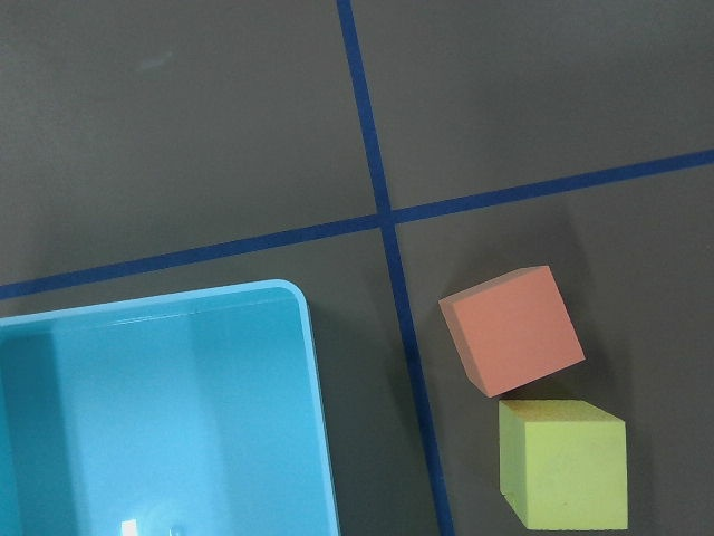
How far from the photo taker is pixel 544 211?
37.2cm

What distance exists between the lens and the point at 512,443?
0.34 m

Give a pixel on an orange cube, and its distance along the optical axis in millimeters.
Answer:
(511,331), 311 millimeters

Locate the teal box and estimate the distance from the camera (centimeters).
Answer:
(156, 413), 36.8 centimeters

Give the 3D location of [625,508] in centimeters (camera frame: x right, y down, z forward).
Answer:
(15.9, 14.1, 30.5)

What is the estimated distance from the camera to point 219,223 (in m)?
0.37

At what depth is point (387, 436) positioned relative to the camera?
14.56 inches

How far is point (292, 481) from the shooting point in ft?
1.20

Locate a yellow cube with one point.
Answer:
[561,463]

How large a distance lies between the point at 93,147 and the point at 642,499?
0.47 metres

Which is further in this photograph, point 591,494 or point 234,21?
point 234,21

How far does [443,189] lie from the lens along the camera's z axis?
37.2 cm

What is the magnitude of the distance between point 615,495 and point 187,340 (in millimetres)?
293

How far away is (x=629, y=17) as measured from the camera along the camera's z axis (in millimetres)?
374

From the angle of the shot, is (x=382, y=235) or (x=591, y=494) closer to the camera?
(x=591, y=494)

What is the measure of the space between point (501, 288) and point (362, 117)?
0.16 meters

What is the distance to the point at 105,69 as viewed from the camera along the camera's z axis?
0.37 metres

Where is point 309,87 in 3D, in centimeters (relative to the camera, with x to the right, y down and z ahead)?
(-3.4, -13.2, 37.4)

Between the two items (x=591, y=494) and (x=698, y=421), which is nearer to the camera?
(x=591, y=494)

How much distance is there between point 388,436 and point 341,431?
0.110 feet
